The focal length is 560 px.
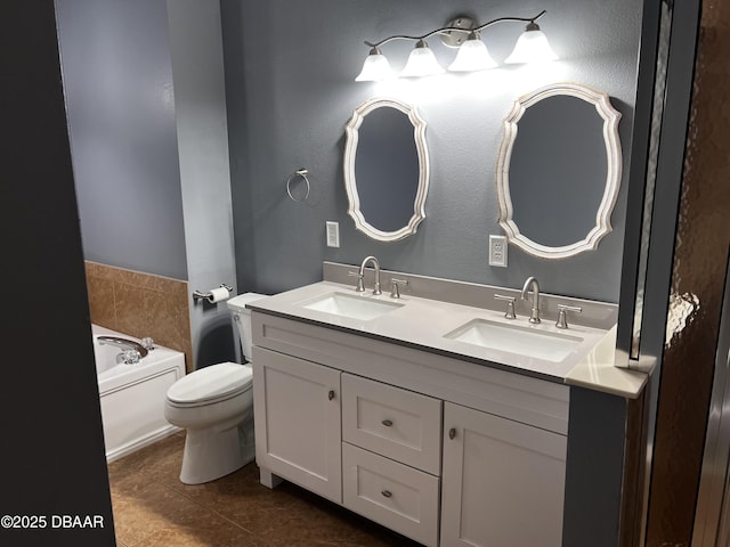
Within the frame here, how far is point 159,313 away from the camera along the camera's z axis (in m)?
3.19

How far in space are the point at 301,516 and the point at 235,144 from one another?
190 cm

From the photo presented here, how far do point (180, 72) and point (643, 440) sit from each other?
102 inches

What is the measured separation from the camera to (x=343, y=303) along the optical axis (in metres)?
2.57

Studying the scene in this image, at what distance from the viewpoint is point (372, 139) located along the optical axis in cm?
250

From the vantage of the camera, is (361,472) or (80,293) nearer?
(80,293)

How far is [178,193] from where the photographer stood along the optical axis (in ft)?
9.52

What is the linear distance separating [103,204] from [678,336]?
10.5 feet

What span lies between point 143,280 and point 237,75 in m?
1.28

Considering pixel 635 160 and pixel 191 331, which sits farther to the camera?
pixel 191 331

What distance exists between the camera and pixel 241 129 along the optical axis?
117 inches

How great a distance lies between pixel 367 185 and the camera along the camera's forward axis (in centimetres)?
255

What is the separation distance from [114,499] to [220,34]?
234 centimetres

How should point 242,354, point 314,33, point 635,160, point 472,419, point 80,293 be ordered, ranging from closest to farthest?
point 80,293 → point 635,160 → point 472,419 → point 314,33 → point 242,354

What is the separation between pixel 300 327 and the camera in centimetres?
220

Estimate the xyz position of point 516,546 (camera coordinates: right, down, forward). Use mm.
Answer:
(485, 876, 1792)

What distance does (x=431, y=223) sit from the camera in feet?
7.82

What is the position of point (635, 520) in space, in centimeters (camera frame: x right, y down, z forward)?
(61, 56, 126)

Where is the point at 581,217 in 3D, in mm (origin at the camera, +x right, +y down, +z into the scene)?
(776, -203, 2008)

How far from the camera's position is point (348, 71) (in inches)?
99.2

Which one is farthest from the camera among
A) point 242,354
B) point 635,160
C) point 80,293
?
point 242,354

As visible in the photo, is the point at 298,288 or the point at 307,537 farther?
the point at 298,288

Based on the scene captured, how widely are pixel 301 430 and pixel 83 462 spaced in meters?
1.97
